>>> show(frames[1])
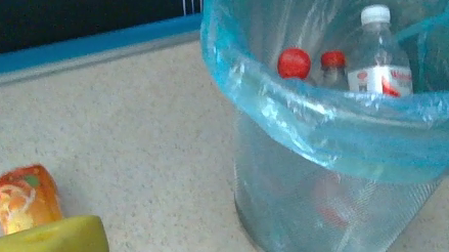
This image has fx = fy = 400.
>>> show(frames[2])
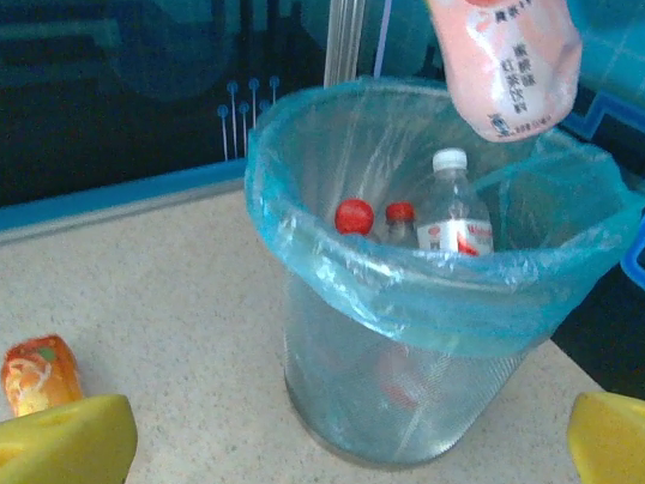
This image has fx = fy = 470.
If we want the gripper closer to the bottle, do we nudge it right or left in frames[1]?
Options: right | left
right
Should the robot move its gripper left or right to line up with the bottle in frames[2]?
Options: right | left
right
